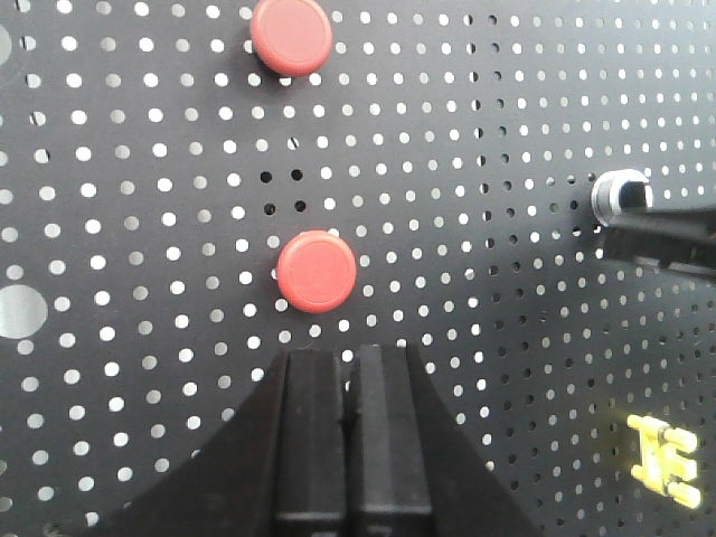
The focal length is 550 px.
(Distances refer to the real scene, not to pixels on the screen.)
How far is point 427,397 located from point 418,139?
0.695 feet

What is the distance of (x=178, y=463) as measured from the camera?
248mm

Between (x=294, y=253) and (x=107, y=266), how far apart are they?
80 mm

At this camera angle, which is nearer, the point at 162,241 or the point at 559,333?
the point at 162,241

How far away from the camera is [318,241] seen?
0.815ft

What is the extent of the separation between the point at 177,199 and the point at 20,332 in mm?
83

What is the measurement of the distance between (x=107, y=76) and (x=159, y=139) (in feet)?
0.11

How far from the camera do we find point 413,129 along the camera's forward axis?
0.941 ft

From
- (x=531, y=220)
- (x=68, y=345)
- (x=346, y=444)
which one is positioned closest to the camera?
(x=346, y=444)

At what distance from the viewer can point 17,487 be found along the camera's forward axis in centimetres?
22.5

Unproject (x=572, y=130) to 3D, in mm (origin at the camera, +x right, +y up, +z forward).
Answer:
(133, 67, 326)

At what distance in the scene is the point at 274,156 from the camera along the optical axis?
261 mm

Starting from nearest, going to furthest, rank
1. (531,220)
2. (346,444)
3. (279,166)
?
(346,444) → (279,166) → (531,220)

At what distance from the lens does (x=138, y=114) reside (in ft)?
0.79

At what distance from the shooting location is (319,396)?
0.10 m

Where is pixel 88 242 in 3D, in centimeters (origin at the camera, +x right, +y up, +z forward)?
(-10.8, 0.1, 23.4)

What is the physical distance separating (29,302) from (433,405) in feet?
0.65

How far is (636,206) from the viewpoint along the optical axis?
0.32m

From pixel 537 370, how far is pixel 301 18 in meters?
0.23

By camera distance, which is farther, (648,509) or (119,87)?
(648,509)

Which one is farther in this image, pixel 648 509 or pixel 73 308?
pixel 648 509

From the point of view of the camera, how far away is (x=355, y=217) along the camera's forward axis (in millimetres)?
276

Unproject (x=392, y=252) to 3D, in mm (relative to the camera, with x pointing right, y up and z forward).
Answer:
(24, -4, 285)
